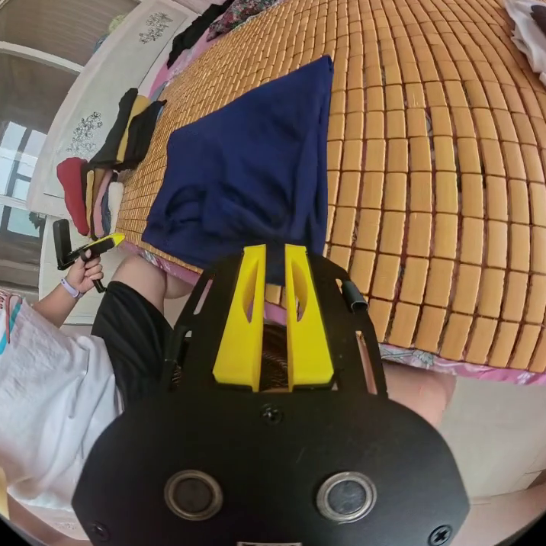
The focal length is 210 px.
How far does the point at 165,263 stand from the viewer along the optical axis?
45.7cm

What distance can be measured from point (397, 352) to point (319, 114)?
10.62 inches

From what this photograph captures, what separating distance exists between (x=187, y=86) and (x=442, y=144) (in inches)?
31.92

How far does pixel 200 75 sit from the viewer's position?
48.3 centimetres

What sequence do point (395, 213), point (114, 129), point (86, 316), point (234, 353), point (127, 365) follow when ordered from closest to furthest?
point (234, 353) → point (395, 213) → point (127, 365) → point (114, 129) → point (86, 316)

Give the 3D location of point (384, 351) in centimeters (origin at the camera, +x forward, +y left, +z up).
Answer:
(18.4, -10.6, -7.8)

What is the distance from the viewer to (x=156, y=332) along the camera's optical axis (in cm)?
45.9

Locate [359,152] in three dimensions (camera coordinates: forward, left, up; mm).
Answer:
(185, -89, 121)

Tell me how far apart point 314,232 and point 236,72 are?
47.0 cm

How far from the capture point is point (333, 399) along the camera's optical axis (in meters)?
0.051

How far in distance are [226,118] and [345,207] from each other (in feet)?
0.981

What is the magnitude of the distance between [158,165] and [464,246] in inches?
27.11

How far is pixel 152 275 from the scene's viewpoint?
54.8cm

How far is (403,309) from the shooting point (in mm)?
159

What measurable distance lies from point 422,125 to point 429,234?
0.361ft

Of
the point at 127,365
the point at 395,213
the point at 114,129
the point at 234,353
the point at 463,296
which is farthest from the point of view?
the point at 114,129

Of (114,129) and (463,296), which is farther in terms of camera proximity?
(114,129)

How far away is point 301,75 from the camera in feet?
0.704

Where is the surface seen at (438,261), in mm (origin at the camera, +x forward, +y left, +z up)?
(141, -133, 5)

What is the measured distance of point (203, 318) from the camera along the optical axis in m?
0.078

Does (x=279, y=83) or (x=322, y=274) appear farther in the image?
(x=279, y=83)

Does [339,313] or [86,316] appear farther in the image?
[86,316]

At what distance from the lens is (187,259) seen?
34.0 cm
